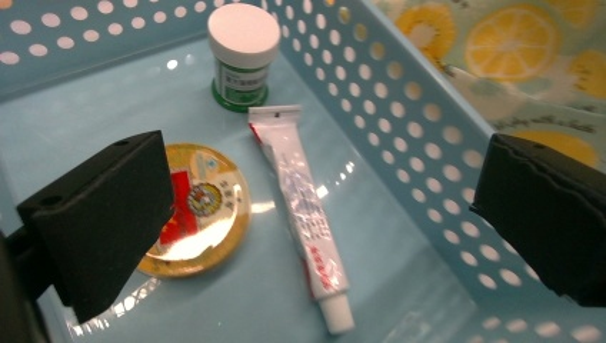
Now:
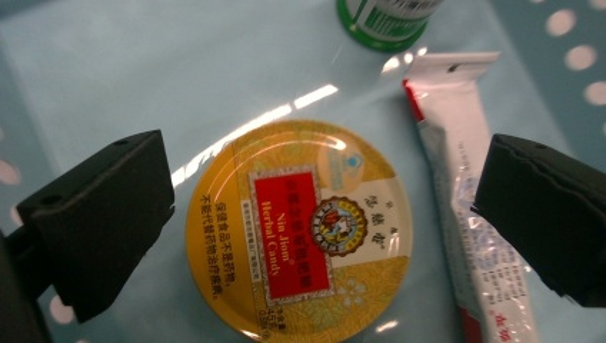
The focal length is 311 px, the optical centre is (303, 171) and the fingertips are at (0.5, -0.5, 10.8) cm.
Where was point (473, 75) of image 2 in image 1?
[293, 119]
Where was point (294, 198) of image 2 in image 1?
[176, 186]
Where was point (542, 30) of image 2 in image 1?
[328, 94]
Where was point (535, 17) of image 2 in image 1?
[324, 88]
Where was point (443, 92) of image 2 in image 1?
[273, 128]
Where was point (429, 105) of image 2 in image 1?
[263, 134]
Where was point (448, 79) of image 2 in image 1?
[276, 121]
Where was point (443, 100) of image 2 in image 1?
[273, 131]
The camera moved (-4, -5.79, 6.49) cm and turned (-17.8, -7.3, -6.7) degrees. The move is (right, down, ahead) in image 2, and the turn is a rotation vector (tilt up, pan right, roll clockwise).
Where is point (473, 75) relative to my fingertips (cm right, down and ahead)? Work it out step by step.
In image 1: (293, 119)
Lens distortion: small
Without the rotation = (293, 119) rotated by (17.8, 7.3, 6.7) degrees = (347, 12)
Parallax in x = 347 - 473 = -126 px
Pixels from centre = 347 - 303 = 44 px
Depth = (focal length × move right - pixels from centre × move ahead) / parallax = (311 × (-4) - 44 × 6.49) / (-126) = (-1244 - 285.56) / (-126) = -1529.56 / (-126) = 12.1 cm
Right of the camera = (x - centre x) × depth / focal length = (473 - 303) × 12.1 / 311 = 6.6 cm
Down from the camera = (y - centre y) × depth / focal length = (75 - 171) × 12.1 / 311 = -3.7 cm
From the fingertips = (right, down, depth) - fingertips = (6.6, -3.7, 12.1) - (0.5, -0.5, 10.8) = (6.1, -3.2, 1.3) cm
Would the fingertips close on that exact spot? no
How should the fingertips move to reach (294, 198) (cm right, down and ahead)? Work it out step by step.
In image 1: (176, 186)
Lens distortion: small
Without the rotation = (176, 186) rotated by (17.8, 7.3, 6.7) degrees = (221, 76)
Parallax in y = 76 - 198 = -122 px
Pixels from centre = 76 - 171 = -95 px
Depth = (focal length × move down - pixels from centre × move ahead) / parallax = (311 × (-5.79) - (-95) × 6.49) / (-122) = (-1800.69 - (-616.55)) / (-122) = -1184.14 / (-122) = 9.7 cm
Right of the camera = (x - centre x) × depth / focal length = (294 - 303) × 9.7 / 311 = -0.3 cm
Down from the camera = (y - centre y) × depth / focal length = (198 - 171) × 9.7 / 311 = 0.8 cm
From the fingertips = (right, down, depth) - fingertips = (-0.3, 0.8, 9.7) - (0.5, -0.5, 10.8) = (-0.8, 1.3, -1.1) cm
Would the fingertips close on that exact spot? yes
